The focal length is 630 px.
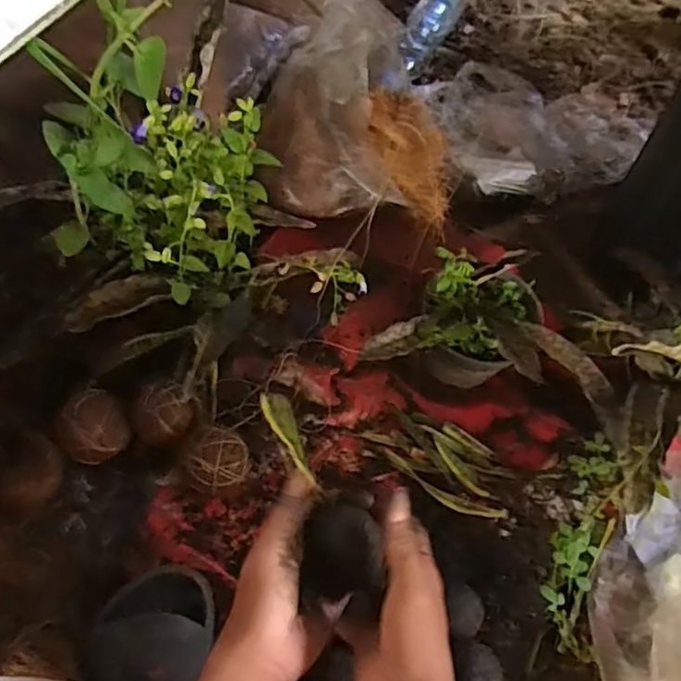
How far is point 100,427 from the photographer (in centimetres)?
64.2

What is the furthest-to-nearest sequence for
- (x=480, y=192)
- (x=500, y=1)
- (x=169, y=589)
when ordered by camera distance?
(x=500, y=1), (x=480, y=192), (x=169, y=589)

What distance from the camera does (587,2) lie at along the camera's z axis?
3.938ft

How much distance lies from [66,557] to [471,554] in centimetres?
41.6

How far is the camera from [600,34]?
1.165m

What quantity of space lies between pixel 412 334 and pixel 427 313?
57mm

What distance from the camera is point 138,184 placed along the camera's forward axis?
60.8cm

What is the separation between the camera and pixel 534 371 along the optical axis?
61.2cm

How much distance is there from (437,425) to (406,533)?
14.56 inches

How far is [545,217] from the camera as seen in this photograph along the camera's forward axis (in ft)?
2.975

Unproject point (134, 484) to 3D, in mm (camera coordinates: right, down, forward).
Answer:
(-223, 157, 663)

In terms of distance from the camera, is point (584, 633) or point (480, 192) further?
point (480, 192)

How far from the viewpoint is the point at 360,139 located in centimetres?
69.4

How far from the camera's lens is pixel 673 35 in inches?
48.14

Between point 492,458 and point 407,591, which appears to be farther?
point 492,458

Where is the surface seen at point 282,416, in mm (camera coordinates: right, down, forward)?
(-43, 57, 458)

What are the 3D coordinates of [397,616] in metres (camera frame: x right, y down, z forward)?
(0.032, 0.158, 0.349)

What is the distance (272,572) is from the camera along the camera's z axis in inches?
14.26

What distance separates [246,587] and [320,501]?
0.082 meters

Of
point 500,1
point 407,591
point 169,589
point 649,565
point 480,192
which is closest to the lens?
point 407,591

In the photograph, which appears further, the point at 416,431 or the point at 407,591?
the point at 416,431

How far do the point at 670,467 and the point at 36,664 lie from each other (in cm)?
66.9

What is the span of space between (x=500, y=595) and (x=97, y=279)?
514 millimetres
